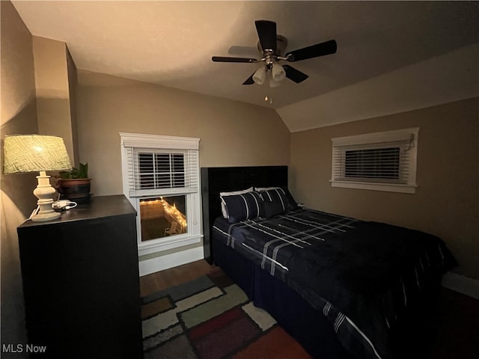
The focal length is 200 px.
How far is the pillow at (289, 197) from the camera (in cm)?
311.7
